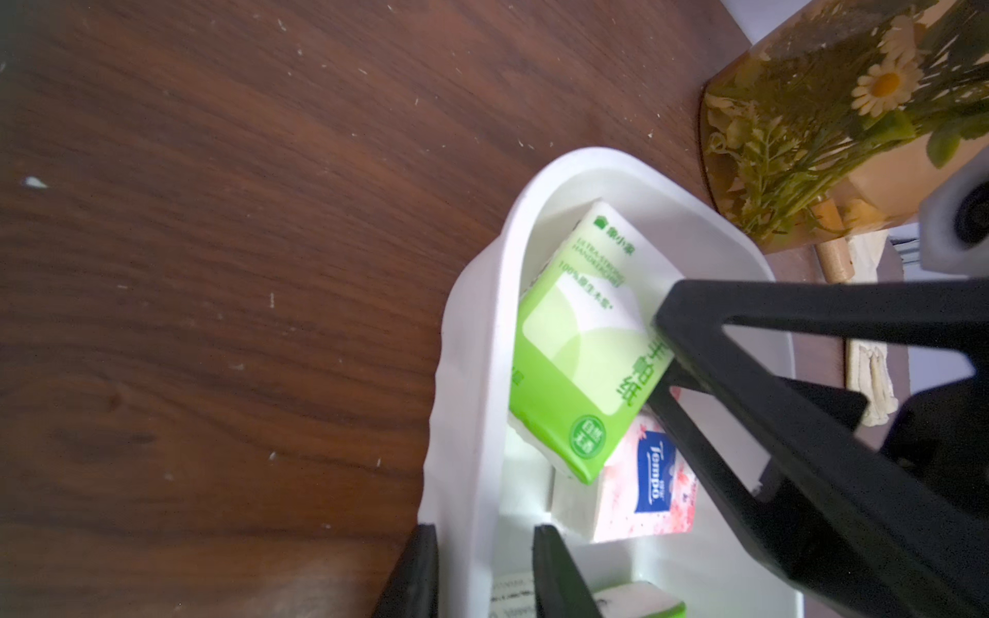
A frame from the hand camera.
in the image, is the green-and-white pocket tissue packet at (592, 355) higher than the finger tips Yes.
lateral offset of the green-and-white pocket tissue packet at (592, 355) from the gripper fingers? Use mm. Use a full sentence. Lining my fingers up with the green-and-white pocket tissue packet at (592, 355) takes a sideways move of 29 mm right.
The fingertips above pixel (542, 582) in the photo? Yes.
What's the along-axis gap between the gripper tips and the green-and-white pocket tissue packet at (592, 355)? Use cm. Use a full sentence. The along-axis distance from the fingertips to the green-and-white pocket tissue packet at (592, 355) works out to 2.8 cm.
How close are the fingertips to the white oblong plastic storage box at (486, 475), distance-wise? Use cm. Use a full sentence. The distance from the fingertips to the white oblong plastic storage box at (486, 475) is 2.8 cm.
